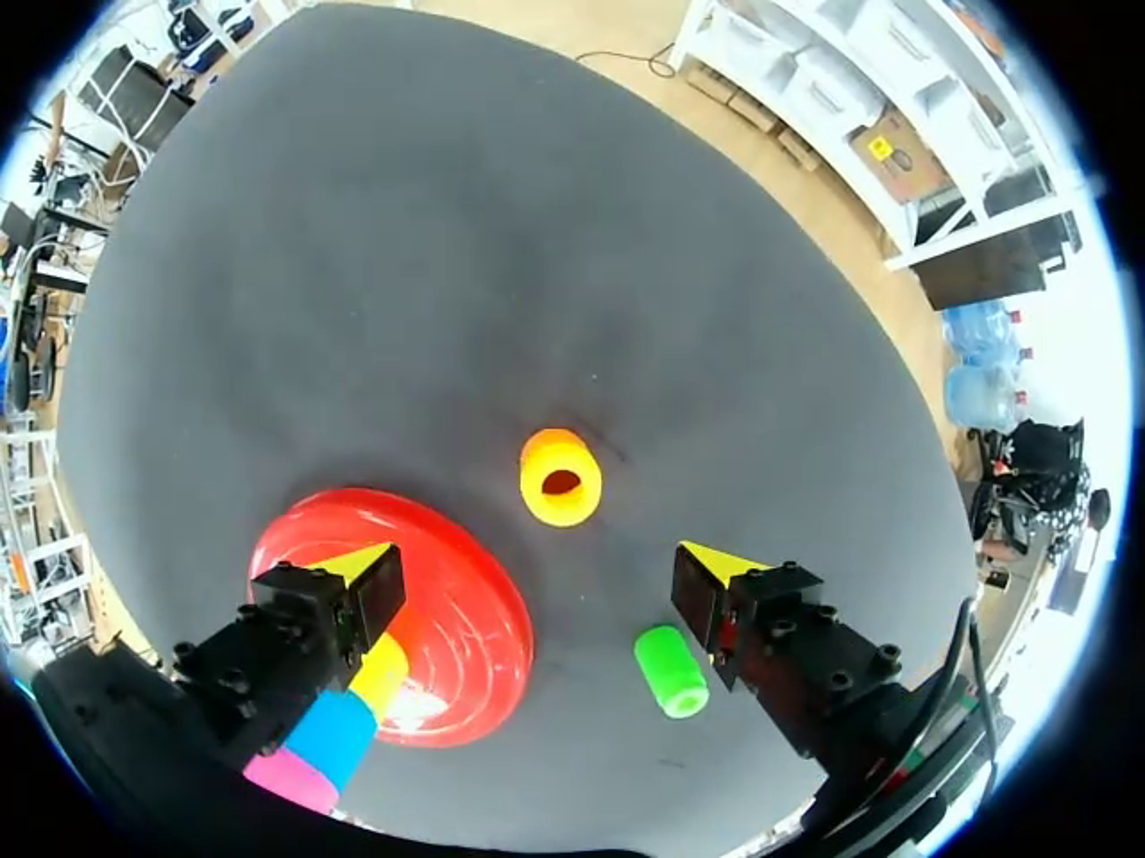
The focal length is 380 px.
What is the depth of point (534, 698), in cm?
18.2
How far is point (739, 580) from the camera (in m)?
0.075
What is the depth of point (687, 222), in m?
0.175
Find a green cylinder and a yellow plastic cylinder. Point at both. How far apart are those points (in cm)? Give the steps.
Green cylinder: at (670, 669), depth ≈ 14.8 cm
Yellow plastic cylinder: at (562, 483), depth ≈ 13.2 cm
Offset in the image plane ≈ 11.3 cm
Depth offset = 14.8 - 13.2 = 1.6 cm
Straight-line distance = √(offset in the image plane² + depth offset²) = √(11.3² + 1.6²) = 11.4 cm
